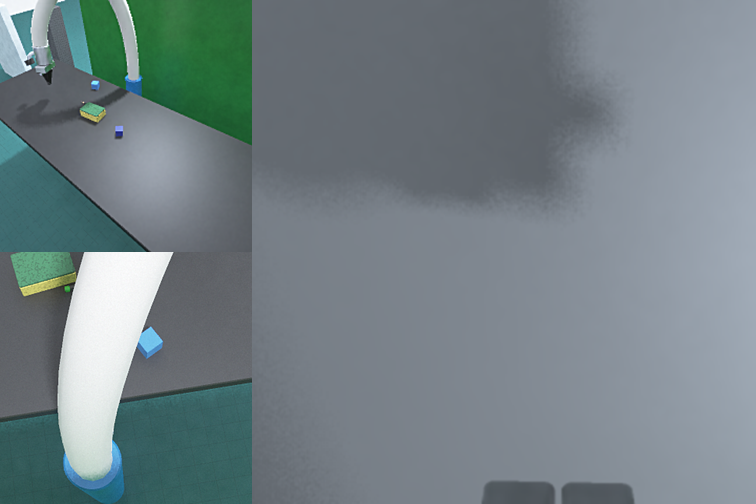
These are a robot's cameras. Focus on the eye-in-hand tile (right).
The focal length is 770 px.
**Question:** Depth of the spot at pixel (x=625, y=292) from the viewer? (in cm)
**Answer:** ~18.6 centimetres

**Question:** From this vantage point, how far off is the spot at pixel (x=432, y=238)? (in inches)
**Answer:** ~7.6 inches

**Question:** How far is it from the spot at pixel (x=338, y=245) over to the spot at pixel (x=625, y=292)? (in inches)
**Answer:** ~2.9 inches

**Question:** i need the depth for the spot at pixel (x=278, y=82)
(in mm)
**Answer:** ~192 millimetres

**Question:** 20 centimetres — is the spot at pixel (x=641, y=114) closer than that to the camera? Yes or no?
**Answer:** yes

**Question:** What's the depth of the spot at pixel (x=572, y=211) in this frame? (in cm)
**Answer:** ~18.3 centimetres

